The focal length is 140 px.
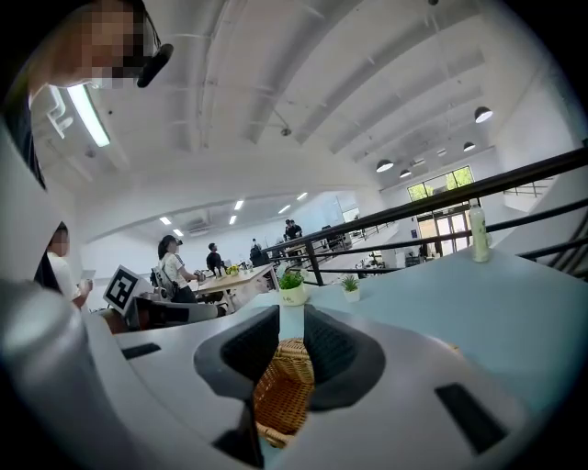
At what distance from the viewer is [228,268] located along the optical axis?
210.9cm

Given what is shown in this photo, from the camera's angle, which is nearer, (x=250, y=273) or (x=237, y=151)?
(x=250, y=273)

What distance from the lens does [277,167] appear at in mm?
3243

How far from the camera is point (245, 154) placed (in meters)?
2.839

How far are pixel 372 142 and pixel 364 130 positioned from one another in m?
0.885

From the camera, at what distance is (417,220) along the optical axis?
5286 millimetres

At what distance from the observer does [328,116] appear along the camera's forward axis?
2.627 metres

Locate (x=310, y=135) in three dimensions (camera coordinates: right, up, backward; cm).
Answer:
(45.3, 281.9, -331.3)

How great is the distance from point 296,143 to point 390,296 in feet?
14.172

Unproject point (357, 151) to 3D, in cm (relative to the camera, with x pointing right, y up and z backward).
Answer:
(228.8, 310.1, -430.8)

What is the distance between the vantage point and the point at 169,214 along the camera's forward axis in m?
2.039

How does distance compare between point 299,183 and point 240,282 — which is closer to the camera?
point 240,282

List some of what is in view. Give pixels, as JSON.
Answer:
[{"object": "box", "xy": [279, 400]}]

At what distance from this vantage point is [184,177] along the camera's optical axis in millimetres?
2140

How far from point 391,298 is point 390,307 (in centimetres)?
4.7

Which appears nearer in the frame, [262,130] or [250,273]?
[250,273]

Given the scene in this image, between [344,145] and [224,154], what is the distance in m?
3.550

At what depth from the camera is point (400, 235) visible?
19.388ft
